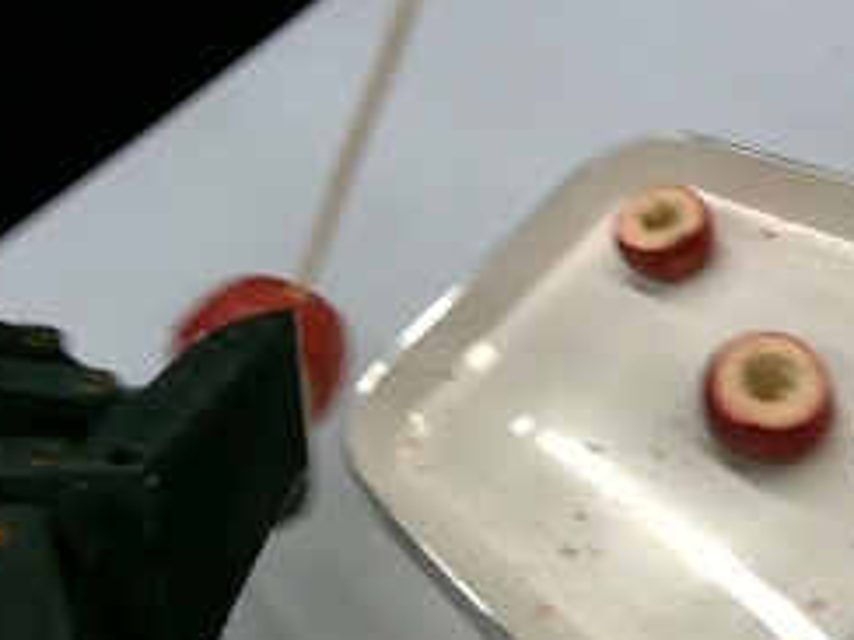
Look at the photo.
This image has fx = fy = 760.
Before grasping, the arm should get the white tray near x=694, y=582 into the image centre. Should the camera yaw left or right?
right
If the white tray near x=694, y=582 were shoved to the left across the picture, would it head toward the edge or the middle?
the middle
